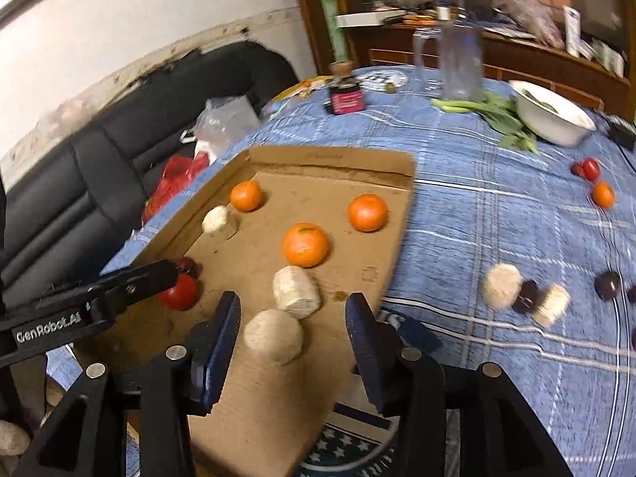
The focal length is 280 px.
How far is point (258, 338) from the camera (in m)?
0.155
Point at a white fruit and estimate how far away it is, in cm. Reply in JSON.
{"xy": [294, 289], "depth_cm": 18.1}
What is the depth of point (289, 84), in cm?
123.0
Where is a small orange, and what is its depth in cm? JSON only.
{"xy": [304, 243], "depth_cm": 20.9}
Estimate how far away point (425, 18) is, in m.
0.731
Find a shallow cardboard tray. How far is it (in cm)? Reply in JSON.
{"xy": [258, 433], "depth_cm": 13.8}
